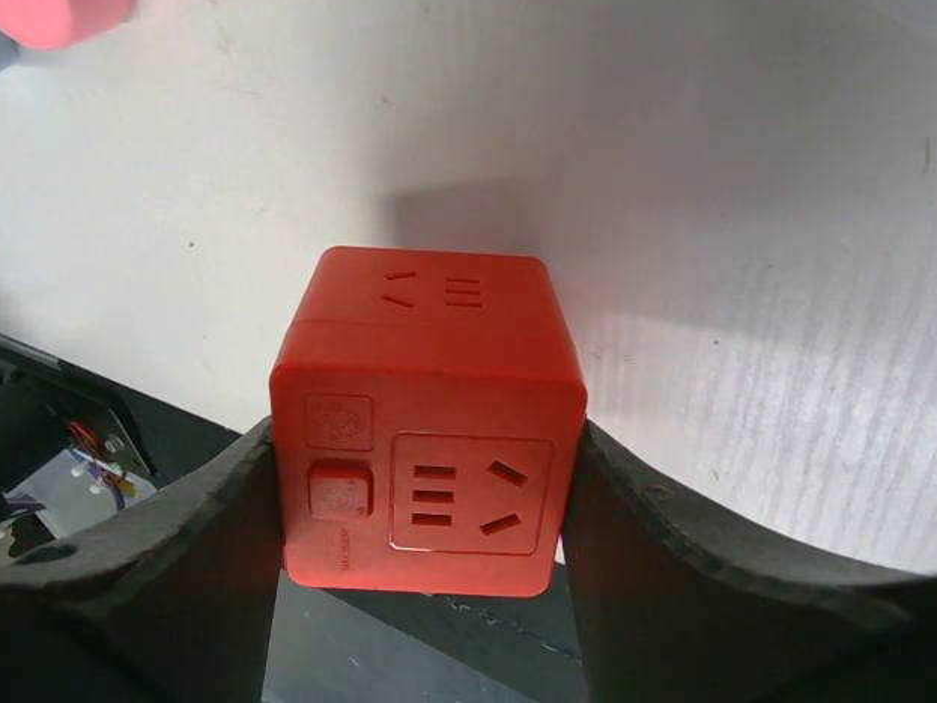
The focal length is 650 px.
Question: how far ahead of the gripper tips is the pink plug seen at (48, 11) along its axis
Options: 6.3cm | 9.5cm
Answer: 9.5cm

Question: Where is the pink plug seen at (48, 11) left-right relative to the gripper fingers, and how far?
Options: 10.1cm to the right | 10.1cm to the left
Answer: 10.1cm to the left

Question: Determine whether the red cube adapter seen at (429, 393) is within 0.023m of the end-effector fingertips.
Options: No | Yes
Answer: No

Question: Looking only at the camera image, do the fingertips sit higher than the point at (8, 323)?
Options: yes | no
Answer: no

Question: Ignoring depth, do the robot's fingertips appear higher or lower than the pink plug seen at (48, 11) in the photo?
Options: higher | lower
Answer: lower

